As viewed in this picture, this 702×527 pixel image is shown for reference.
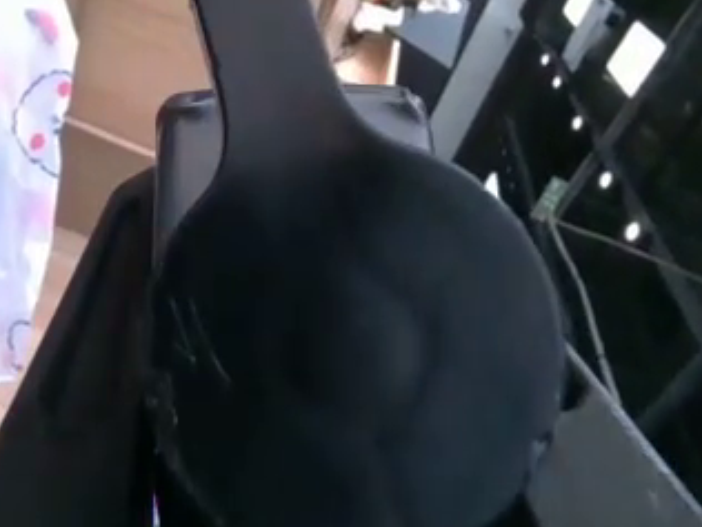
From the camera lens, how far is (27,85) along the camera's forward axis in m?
0.46

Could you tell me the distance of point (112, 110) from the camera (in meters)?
0.80

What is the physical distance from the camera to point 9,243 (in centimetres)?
48.2

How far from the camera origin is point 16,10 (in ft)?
1.42

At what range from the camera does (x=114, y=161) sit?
805 millimetres

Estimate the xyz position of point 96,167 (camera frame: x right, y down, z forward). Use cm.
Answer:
(-29.6, -11.1, 81.0)

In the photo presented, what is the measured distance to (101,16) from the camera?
75.1cm

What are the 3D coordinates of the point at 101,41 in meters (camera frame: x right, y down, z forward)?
(-0.276, -0.247, 0.763)

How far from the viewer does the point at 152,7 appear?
2.452 feet

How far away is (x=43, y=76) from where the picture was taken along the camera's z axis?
45.7 cm

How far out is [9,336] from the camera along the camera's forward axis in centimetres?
49.8
